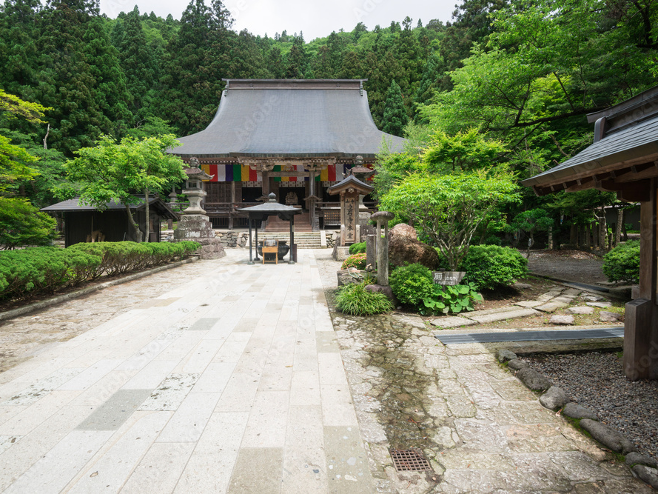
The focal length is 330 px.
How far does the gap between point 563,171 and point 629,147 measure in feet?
1.88

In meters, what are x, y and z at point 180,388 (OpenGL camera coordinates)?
(-1.32, -1.25, -2.88)

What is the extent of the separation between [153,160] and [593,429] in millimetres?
13009

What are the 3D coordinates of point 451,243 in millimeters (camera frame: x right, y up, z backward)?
(2276, 67, -6268)

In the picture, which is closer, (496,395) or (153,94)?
(496,395)

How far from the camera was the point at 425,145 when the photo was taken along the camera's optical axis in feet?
47.5

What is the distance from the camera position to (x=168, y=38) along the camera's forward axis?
35388 mm

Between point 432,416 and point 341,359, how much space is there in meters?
1.22

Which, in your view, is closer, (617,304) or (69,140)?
(617,304)

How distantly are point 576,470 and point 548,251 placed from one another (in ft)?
49.6

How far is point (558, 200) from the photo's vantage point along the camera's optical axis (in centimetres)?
1112

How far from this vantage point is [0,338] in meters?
4.04

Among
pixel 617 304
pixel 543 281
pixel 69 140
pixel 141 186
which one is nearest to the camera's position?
pixel 617 304

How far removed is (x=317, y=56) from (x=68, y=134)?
2664 cm

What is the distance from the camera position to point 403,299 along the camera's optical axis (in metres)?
5.62

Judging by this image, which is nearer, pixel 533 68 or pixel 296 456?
pixel 296 456

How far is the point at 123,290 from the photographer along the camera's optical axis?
23.0 feet

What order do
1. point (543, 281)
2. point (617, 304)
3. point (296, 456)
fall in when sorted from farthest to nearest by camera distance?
point (543, 281) → point (617, 304) → point (296, 456)

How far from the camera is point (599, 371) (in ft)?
10.8

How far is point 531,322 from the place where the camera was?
5.06 meters

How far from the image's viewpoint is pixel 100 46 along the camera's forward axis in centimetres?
2191

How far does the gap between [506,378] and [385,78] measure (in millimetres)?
31534

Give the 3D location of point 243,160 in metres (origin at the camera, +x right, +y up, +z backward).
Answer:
(-5.16, 5.17, -19.67)
